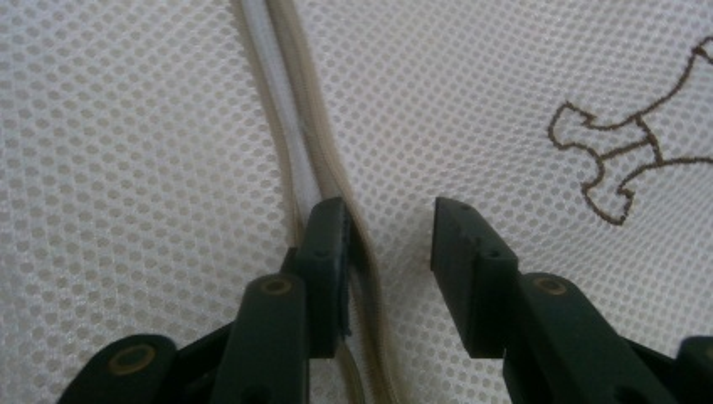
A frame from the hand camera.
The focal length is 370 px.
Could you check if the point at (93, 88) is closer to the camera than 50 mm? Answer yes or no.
No.
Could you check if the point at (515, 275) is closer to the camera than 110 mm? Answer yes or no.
Yes.
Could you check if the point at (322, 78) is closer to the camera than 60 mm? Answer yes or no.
No.
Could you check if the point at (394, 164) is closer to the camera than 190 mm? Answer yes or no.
Yes.
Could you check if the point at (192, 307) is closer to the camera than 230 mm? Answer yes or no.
Yes.
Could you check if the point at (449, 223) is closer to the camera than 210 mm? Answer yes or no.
Yes.
